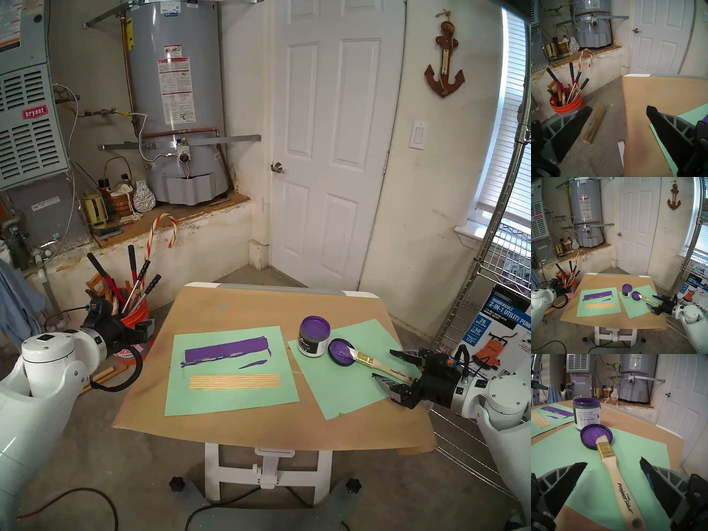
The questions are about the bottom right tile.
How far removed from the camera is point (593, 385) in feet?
4.950

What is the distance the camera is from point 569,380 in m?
1.376

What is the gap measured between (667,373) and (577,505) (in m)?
1.723

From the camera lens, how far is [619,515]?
0.304 feet

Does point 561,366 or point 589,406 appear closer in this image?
point 589,406

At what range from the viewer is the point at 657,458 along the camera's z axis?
0.602ft

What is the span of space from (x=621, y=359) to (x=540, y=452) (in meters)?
1.903

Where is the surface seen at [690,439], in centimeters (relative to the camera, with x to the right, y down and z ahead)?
(76.4, -2.8, 87.2)

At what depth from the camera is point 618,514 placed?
0.303ft

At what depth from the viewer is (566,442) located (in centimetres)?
18.1

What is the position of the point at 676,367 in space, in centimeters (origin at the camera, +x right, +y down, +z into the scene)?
(80.8, -102.9, 94.4)

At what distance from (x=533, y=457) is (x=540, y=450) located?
0.021 meters

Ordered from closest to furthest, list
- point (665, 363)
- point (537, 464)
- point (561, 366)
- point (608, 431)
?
1. point (537, 464)
2. point (608, 431)
3. point (665, 363)
4. point (561, 366)

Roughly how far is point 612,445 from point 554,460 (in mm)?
119

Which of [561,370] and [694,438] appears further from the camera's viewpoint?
[561,370]

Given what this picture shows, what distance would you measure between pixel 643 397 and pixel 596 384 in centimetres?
108.2

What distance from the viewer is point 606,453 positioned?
0.493 feet

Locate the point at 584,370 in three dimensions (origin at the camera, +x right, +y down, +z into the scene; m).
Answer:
(-0.498, -1.061, 1.073)

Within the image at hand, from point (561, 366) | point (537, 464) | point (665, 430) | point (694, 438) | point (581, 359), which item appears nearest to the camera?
point (537, 464)

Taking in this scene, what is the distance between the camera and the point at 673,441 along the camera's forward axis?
25.5cm

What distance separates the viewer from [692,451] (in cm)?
82.3

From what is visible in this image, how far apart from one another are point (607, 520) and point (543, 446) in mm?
181
